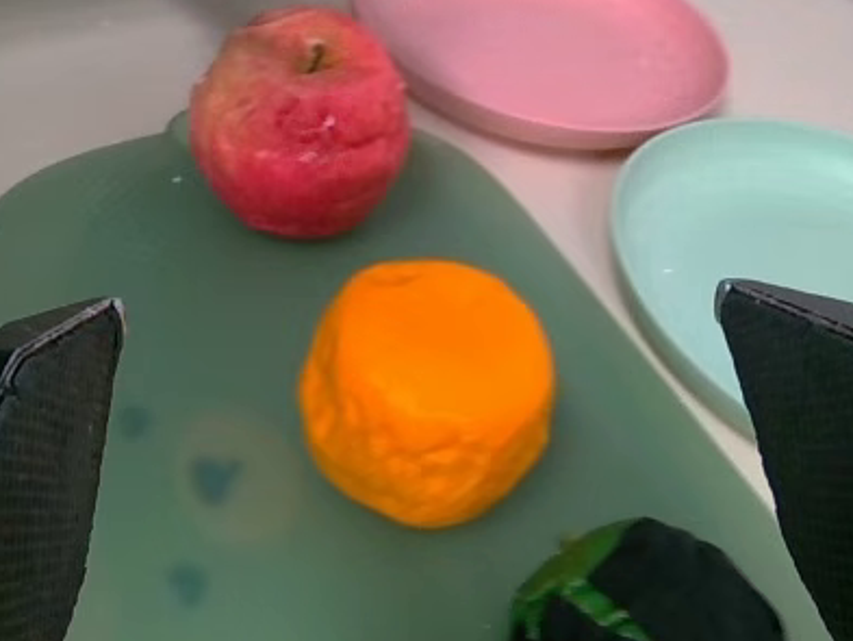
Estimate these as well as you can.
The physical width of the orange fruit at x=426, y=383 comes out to 2.7 inches.
